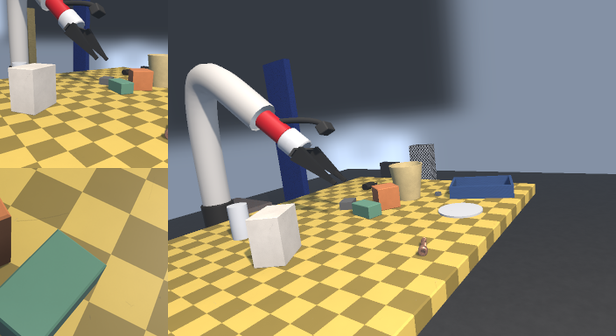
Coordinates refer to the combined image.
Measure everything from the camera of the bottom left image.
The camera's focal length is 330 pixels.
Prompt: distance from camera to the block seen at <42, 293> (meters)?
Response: 0.180 meters.

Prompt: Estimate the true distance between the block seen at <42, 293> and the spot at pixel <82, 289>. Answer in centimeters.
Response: 2.2 centimeters.

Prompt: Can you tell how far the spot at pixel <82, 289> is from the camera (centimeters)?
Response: 18.6 centimeters.

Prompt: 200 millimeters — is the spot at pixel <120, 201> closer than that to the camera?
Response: No.

